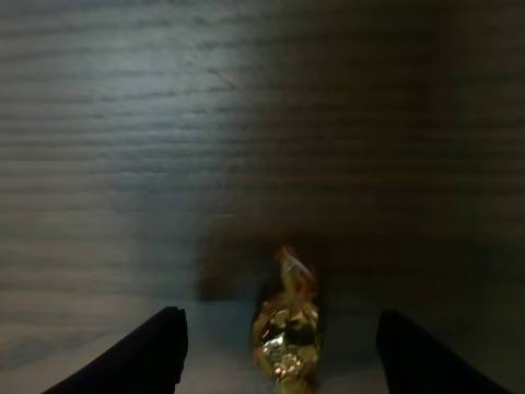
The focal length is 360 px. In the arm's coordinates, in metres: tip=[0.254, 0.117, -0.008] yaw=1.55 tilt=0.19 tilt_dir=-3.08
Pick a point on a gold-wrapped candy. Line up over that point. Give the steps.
Gold-wrapped candy: pixel (284, 324)
Spot straight below the gripper: (287, 310)
Offset right in the picture: about 0.000 m
Offset up in the picture: about -0.001 m
Picture right, in the arm's axes = (cos(yaw), sin(yaw)) = (cos(1.55), sin(1.55)) = (0.021, 1.000)
Picture up, in the arm's axes = (-sin(yaw), cos(yaw)) = (-1.000, 0.021)
Move = offset right * picture right + offset up * picture up = 0.000 * (0.021, 1.000) + (-0.001) * (-1.000, 0.021) = (0.001, 0.000) m
New position = tip + move = (0.254, 0.117) + (0.001, 0.000) = (0.255, 0.117) m
Distance to move = sqrt(0.001^2 + 0.000^2) = 0.001 m
Lined up before the move (within 0.02 m)? 0.001 < 0.02, so yes
